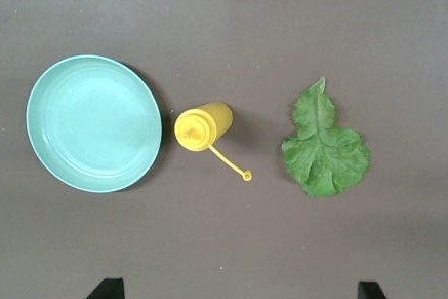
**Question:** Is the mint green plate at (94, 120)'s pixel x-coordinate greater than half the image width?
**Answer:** No.

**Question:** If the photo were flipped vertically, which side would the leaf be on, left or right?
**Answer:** Right.

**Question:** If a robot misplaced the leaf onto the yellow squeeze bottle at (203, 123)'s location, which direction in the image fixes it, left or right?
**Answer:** Right.

